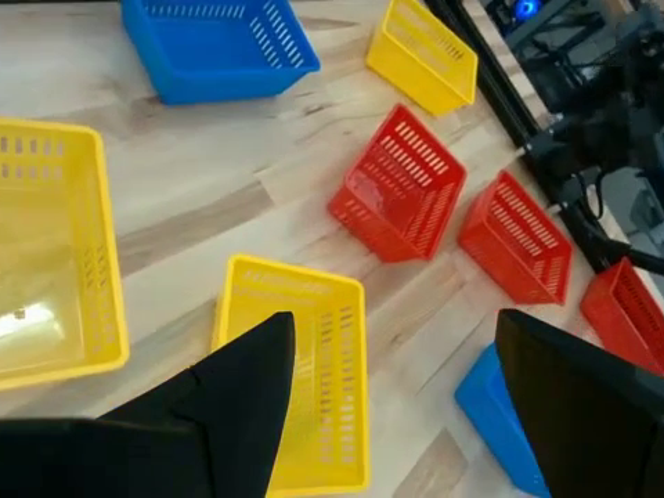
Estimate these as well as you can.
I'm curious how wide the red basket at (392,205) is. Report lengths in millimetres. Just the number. 120
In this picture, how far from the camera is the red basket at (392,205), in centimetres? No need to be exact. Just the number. 50
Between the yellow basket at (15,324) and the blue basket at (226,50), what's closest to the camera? yellow basket
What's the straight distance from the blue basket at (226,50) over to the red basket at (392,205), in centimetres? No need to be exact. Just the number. 23
